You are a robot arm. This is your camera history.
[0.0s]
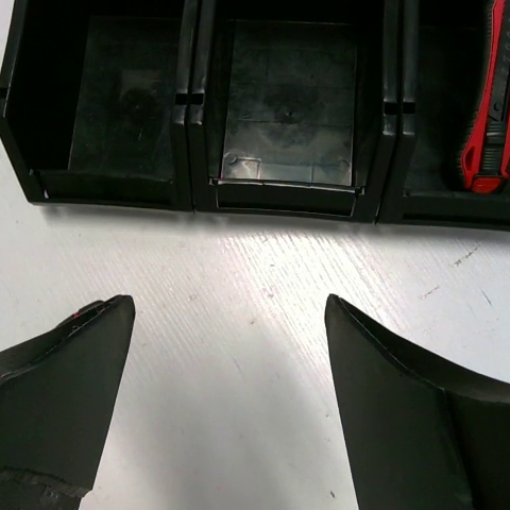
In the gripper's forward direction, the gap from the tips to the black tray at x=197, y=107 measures 14.2 cm.
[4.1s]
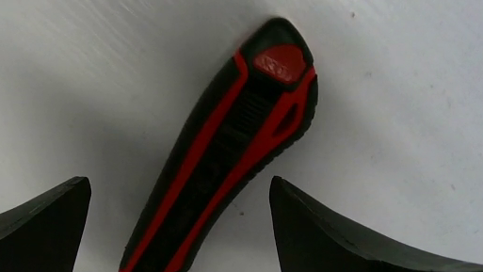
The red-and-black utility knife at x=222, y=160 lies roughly 2.2 cm from the fingertips.
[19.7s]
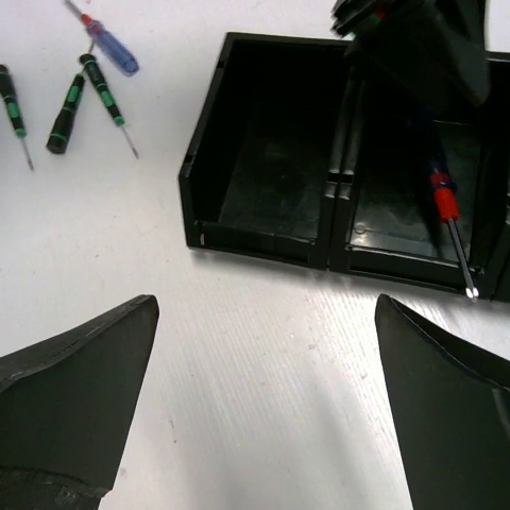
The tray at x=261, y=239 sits 18.4 cm from the gripper's fingertips.
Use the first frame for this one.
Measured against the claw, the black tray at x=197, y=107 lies left.
